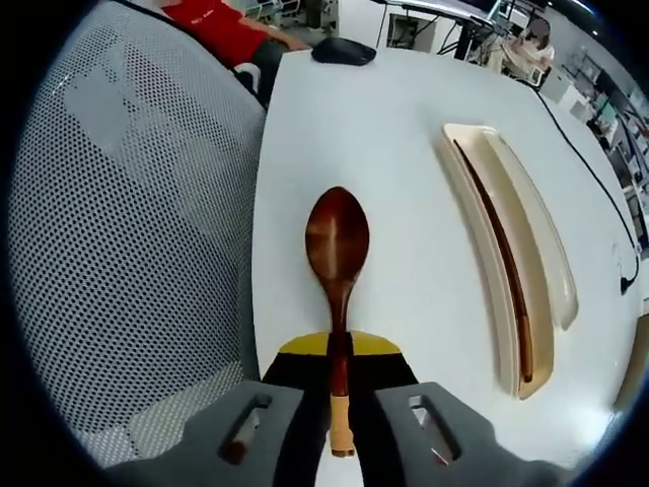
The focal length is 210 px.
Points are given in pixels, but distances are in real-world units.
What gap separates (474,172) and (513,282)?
0.100 m

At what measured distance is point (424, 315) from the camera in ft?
0.407

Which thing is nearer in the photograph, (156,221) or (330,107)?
(156,221)

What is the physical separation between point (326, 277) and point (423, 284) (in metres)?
0.064

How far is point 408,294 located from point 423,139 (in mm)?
144

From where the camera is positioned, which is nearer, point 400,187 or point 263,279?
point 263,279

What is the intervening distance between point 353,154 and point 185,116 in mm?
144

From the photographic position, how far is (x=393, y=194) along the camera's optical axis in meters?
0.157

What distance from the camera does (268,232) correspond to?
0.149 metres

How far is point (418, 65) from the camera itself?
248mm

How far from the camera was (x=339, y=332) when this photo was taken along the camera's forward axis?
0.389 feet

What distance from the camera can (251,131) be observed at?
188mm

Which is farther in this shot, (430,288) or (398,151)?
(398,151)

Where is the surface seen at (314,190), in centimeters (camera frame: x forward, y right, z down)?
(16.0, -1.6, -3.5)

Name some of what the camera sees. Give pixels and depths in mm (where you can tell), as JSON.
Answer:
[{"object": "dark red wooden spoon", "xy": [338, 239], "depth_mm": 132}, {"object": "black mouse", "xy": [341, 52], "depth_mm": 228}, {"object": "white table", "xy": [395, 151], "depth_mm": 172}, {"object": "cream cutlery case", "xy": [532, 254]}, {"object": "dark chopstick", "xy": [511, 269], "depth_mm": 125}]

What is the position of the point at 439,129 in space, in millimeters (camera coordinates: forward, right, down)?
(184, 108, -112)

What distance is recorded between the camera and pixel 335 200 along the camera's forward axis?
0.452 ft

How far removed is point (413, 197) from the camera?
155 millimetres
